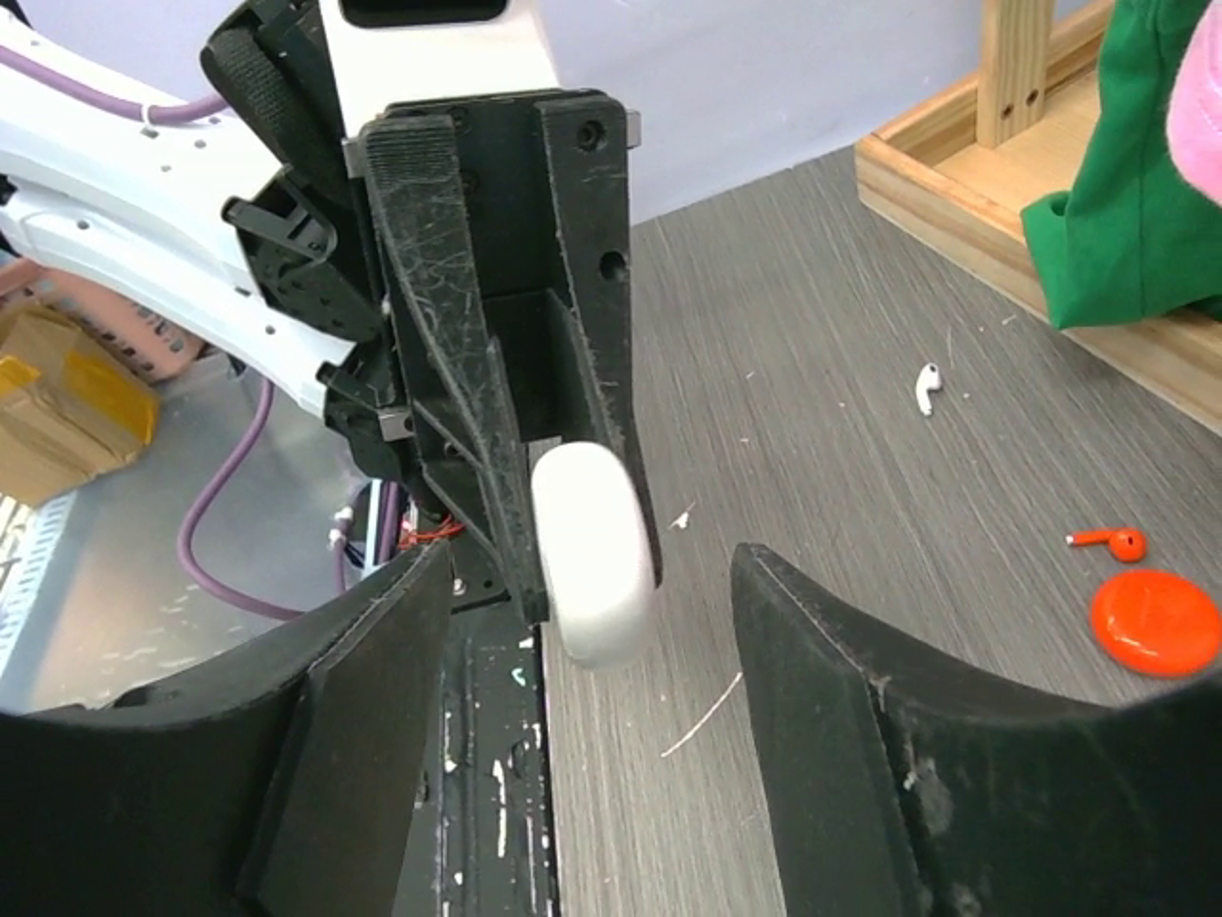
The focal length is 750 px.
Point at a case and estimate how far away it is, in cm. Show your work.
Location: (596, 551)
Opposite edges: (577, 443), (613, 662)
Span in pixels = √((613 - 577)² + (662 - 443)²) = 222 px
True span ≈ 4.5 cm
Distance from the camera = focal length · true span / span in pixels = 750 · 4.5 / 222 = 15.2 cm
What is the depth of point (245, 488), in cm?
63.7
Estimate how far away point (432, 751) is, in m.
0.43
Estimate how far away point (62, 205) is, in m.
0.38
